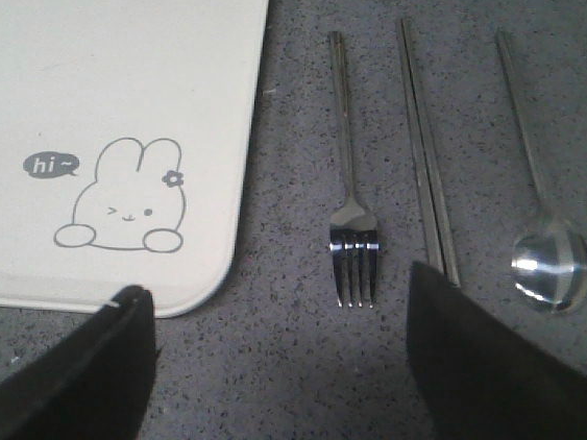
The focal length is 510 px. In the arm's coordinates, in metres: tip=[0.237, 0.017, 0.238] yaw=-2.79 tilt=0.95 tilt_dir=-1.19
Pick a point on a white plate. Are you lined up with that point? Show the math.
White plate: pixel (102, 65)
Spot straight below the gripper: (301, 417)
Offset right in the picture ≈ -0.120 m
Offset up in the picture ≈ 0.209 m
Picture right, in the arm's axes = (cos(yaw), sin(yaw)) = (cos(-2.79), sin(-2.79)) = (-0.939, -0.344)
Picture up, in the arm's axes = (-sin(yaw), cos(yaw)) = (0.344, -0.939)
Move = offset right * picture right + offset up * picture up = -0.120 * (-0.939, -0.344) + 0.209 * (0.344, -0.939) = (0.185, -0.155) m
Target = tip + move = (0.237, 0.017) + (0.185, -0.155) = (0.422, -0.138) m
Distance to move = sqrt(0.185^2 + (-0.155)^2) = 0.241 m
Lined up (within 0.02 m)? 0.241 >= 0.02, so no
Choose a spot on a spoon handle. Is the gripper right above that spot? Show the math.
Spoon handle: pixel (514, 84)
Spot straight below the gripper: (301, 417)
Offset right in the picture ≈ 0.135 m
Offset up in the picture ≈ 0.179 m
Picture right, in the arm's axes = (cos(yaw), sin(yaw)) = (cos(-2.79), sin(-2.79)) = (-0.939, -0.344)
Picture up, in the arm's axes = (-sin(yaw), cos(yaw)) = (0.344, -0.939)
Move = offset right * picture right + offset up * picture up = 0.135 * (-0.939, -0.344) + 0.179 * (0.344, -0.939) = (-0.065, -0.215) m
Target = tip + move = (0.237, 0.017) + (-0.065, -0.215) = (0.172, -0.198) m
Distance to move = sqrt((-0.065)^2 + (-0.215)^2) = 0.225 m
Lined up (within 0.02 m)? 0.225 >= 0.02, so no
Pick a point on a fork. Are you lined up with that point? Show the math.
Fork: pixel (355, 244)
Spot straight below the gripper: (301, 417)
Offset right in the picture ≈ 0.031 m
Offset up in the picture ≈ 0.078 m
Picture right, in the arm's axes = (cos(yaw), sin(yaw)) = (cos(-2.79), sin(-2.79)) = (-0.939, -0.344)
Picture up, in the arm's axes = (-sin(yaw), cos(yaw)) = (0.344, -0.939)
Move = offset right * picture right + offset up * picture up = 0.031 * (-0.939, -0.344) + 0.078 * (0.344, -0.939) = (-0.002, -0.084) m
Target = tip + move = (0.237, 0.017) + (-0.002, -0.084) = (0.235, -0.067) m
Distance to move = sqrt((-0.002)^2 + (-0.084)^2) = 0.084 m
Lined up (within 0.02 m)? 0.084 >= 0.02, so no
